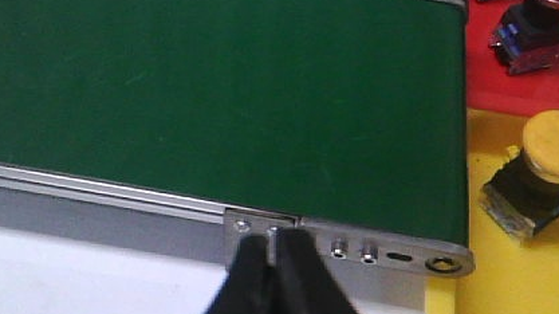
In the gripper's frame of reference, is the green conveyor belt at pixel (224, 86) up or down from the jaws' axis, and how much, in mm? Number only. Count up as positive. -38
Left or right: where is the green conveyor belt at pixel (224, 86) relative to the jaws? left
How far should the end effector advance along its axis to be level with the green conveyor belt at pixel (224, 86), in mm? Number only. 220
